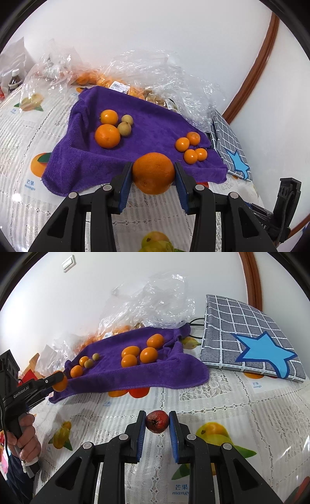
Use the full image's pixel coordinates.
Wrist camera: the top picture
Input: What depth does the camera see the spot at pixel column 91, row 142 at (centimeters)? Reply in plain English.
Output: Roughly 17.2 centimetres from the viewpoint.
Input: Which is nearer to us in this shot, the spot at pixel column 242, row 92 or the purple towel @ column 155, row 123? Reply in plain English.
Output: That's the purple towel @ column 155, row 123.
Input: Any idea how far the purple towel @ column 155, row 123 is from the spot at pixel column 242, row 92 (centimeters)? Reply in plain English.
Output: It's about 63.6 centimetres.
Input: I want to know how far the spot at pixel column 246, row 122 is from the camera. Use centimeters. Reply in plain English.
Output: 54.9 centimetres from the camera.
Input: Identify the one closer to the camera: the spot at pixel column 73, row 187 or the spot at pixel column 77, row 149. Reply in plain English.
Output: Should be the spot at pixel column 73, row 187.
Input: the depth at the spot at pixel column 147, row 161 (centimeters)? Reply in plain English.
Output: 10.6 centimetres, roughly.
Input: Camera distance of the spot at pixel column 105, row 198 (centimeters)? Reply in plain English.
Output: Roughly 6.5 centimetres from the viewpoint.
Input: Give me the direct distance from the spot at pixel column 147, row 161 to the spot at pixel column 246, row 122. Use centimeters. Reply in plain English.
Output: 72.2 centimetres or so.
